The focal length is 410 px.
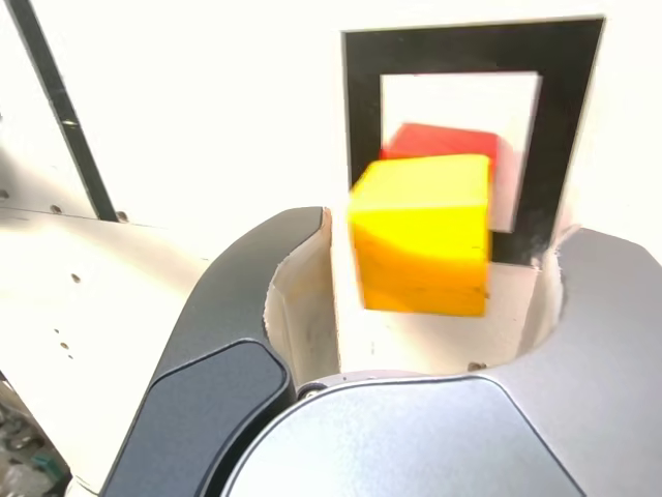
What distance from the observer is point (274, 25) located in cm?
17.8

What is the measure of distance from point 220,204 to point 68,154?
0.114 meters

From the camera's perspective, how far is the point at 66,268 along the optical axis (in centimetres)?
33.3

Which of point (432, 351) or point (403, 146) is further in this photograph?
point (432, 351)

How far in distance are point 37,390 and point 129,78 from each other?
0.465 m

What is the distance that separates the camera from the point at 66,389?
466 millimetres

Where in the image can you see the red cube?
(444, 143)

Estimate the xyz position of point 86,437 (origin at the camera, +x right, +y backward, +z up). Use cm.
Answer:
(-31.7, -52.5, -24.8)

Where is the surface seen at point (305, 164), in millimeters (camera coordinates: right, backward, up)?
(-11, -208, 44)

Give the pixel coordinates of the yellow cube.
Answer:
(423, 233)

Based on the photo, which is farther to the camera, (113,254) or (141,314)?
(141,314)

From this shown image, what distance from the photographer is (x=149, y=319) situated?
33.0 cm

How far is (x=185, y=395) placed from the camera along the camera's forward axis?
0.066m

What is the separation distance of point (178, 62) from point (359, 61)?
0.095 m

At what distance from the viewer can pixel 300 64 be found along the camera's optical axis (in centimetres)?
18.3

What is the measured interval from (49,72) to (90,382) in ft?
1.090

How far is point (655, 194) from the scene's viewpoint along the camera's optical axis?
0.533 feet

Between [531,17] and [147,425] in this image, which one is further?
[531,17]

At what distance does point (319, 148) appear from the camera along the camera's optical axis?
201 mm
